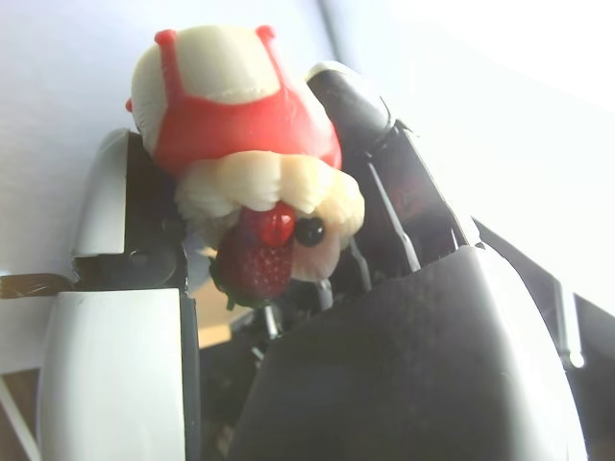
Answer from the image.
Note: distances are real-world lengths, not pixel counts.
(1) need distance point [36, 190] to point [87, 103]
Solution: Approx. 9.3 cm.
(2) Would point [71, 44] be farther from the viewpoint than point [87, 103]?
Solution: Nope.
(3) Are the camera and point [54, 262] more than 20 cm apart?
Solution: Yep.
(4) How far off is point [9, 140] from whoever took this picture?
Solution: Approx. 23.5 cm.
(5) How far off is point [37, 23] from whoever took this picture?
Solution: Approx. 20.3 cm.
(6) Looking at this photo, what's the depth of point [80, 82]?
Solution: Approx. 24.4 cm.
